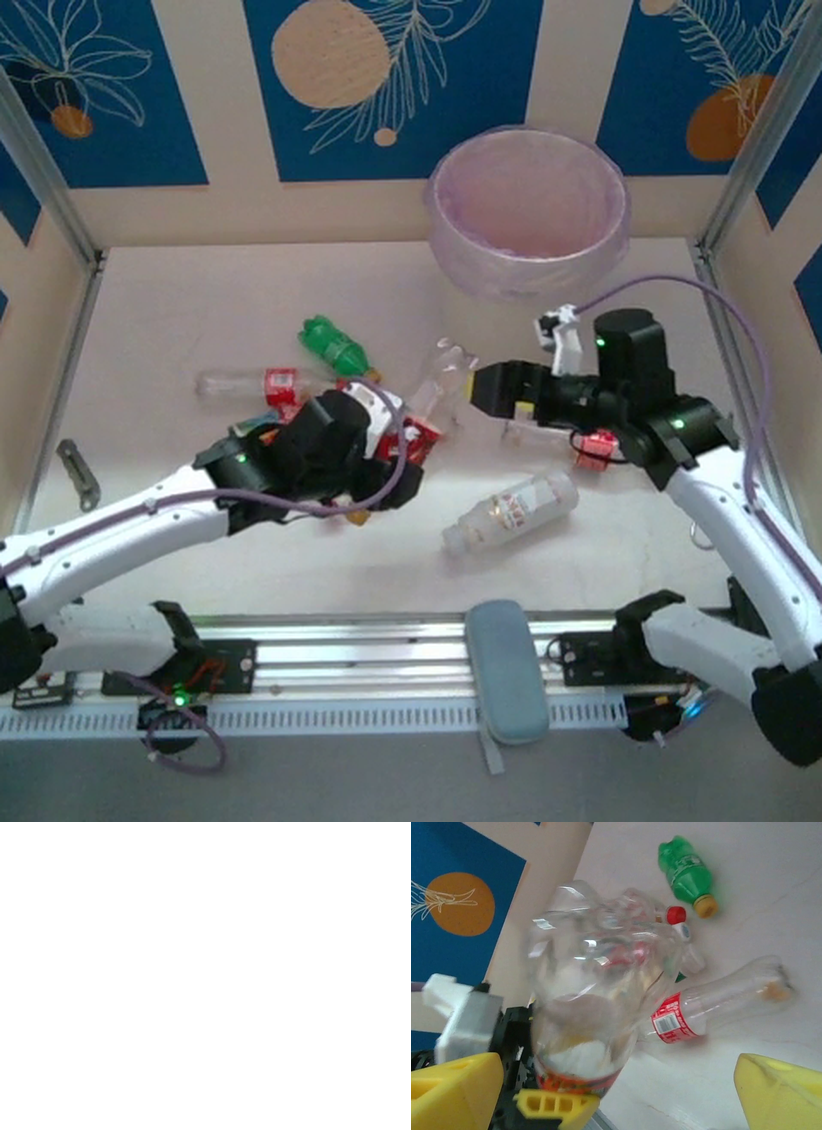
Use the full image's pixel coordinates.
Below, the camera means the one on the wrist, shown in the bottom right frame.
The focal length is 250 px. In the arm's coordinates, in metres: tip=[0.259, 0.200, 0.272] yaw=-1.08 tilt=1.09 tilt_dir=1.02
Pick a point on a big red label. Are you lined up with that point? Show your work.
Big red label: pixel (673, 1020)
Spot straight below the gripper: (790, 1077)
Offset right in the picture ≈ -0.097 m
Offset up in the picture ≈ 0.068 m
Picture right, in the arm's axes = (cos(yaw), sin(yaw)) = (cos(-1.08), sin(-1.08)) = (0.471, -0.882)
Picture up, in the arm's axes = (-sin(yaw), cos(yaw)) = (0.882, 0.471)
Move = offset right × picture right + offset up × picture up = -0.097 × (0.471, -0.882) + 0.068 × (0.882, 0.471) = (0.014, 0.118) m
Goal = tip + move = (0.259, 0.200) + (0.014, 0.118) = (0.273, 0.318) m
Distance to move = √(0.014² + 0.118²) = 0.119 m
Lined up (within 0.02 m)? 0.119 ≥ 0.02, so no
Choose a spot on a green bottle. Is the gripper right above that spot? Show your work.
Green bottle: pixel (686, 875)
Spot straight below the gripper: (790, 1077)
Offset right in the picture ≈ -0.053 m
Offset up in the picture ≈ 0.273 m
Picture right, in the arm's axes = (cos(yaw), sin(yaw)) = (cos(-1.08), sin(-1.08)) = (0.471, -0.882)
Picture up, in the arm's axes = (-sin(yaw), cos(yaw)) = (0.882, 0.471)
Move = offset right × picture right + offset up × picture up = -0.053 × (0.471, -0.882) + 0.273 × (0.882, 0.471) = (0.216, 0.175) m
Goal = tip + move = (0.259, 0.200) + (0.216, 0.175) = (0.475, 0.375) m
Distance to move = √(0.216² + 0.175²) = 0.278 m
Lined up (within 0.02 m)? 0.278 ≥ 0.02, so no
